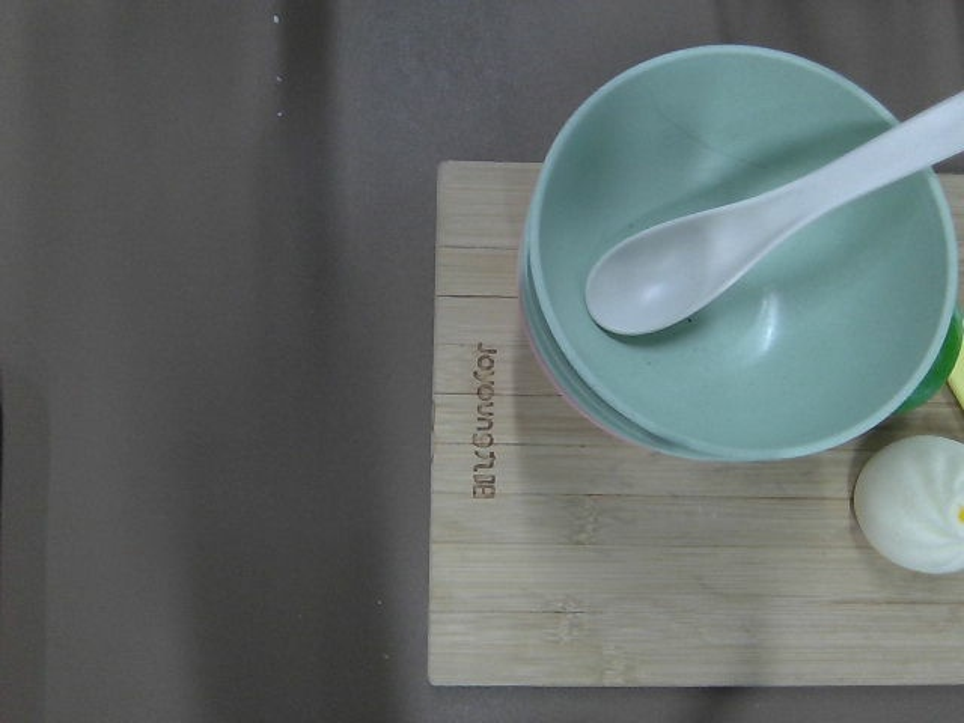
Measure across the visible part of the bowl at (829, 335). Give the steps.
Physical size ≈ 13.5 cm
Edges: (613, 79), (865, 430)
Size in the image = √((865 − 613)² + (430 − 79)²) = 432 px
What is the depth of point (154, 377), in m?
0.32
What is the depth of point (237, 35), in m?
0.34
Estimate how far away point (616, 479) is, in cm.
32.0
